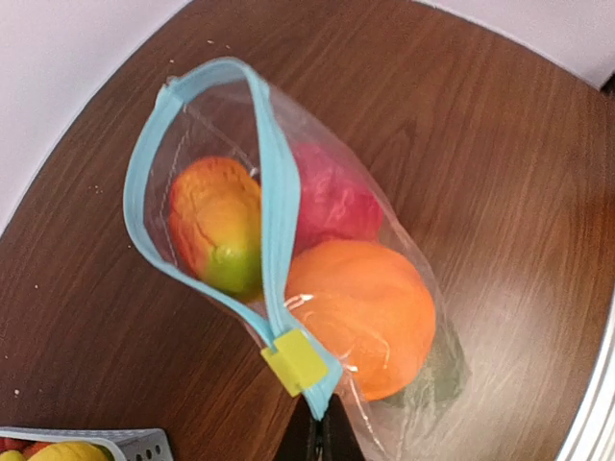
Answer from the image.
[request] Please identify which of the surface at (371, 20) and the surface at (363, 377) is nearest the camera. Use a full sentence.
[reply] Of the two, the surface at (371, 20) and the surface at (363, 377), the one nearest the camera is the surface at (363, 377).
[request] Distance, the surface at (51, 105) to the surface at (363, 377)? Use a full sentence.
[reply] The surface at (363, 377) lies at a distance from the surface at (51, 105) of about 52.0cm.
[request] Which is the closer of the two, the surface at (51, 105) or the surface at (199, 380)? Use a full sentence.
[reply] Between the surface at (51, 105) and the surface at (199, 380), the one more in the foreground is the surface at (199, 380).
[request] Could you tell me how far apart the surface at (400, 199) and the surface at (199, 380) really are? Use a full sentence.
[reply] A straight line from the surface at (400, 199) to the surface at (199, 380) would be 23.6cm long.
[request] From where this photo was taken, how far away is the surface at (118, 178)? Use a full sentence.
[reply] In this image, the depth of the surface at (118, 178) is roughly 31.7cm.
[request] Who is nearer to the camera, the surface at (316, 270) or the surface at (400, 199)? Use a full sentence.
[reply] Comparing the surface at (316, 270) and the surface at (400, 199), the smaller distance from the camera belongs to the surface at (316, 270).
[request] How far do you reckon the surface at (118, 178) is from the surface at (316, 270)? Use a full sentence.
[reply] The distance separating the surface at (118, 178) and the surface at (316, 270) is roughly 30.9cm.
